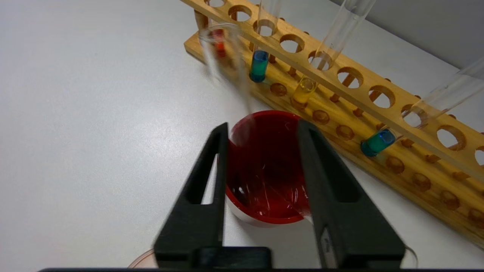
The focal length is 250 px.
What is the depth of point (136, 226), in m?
0.229
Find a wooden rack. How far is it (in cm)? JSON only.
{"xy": [416, 178], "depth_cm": 25.4}
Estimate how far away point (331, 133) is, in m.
0.267
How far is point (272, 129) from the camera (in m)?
0.199
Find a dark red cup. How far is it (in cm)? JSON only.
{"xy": [265, 169], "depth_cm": 24.0}
